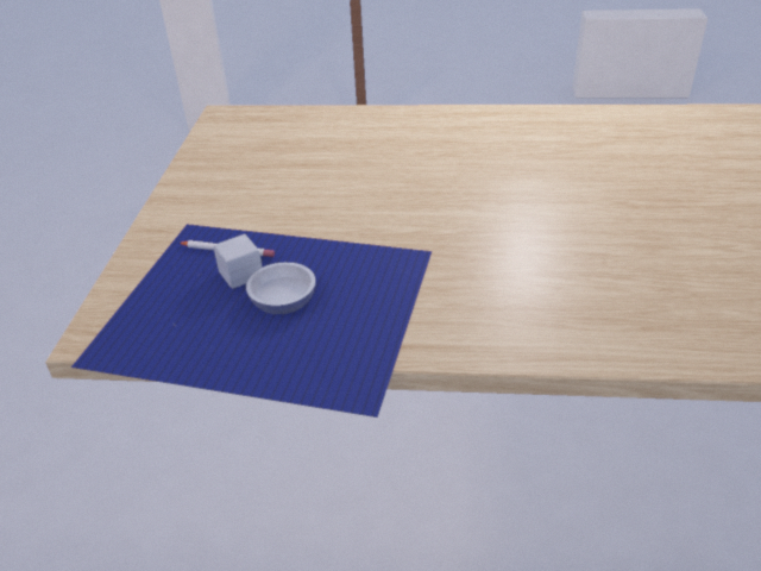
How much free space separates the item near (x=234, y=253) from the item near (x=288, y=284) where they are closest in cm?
0.7
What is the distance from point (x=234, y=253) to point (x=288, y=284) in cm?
7.4
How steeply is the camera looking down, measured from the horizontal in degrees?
38
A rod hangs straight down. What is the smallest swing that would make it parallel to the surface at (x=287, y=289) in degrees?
90
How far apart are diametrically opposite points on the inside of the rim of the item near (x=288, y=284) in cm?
7.2
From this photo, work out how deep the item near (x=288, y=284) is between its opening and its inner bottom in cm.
1.6
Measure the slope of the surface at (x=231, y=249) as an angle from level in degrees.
0
